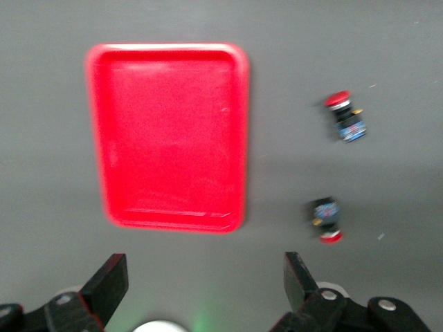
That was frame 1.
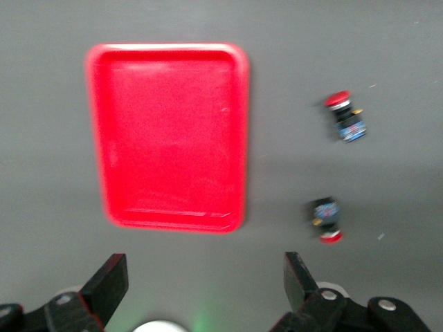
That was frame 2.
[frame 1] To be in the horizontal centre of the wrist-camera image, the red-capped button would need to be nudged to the left.
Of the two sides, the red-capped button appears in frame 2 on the right.
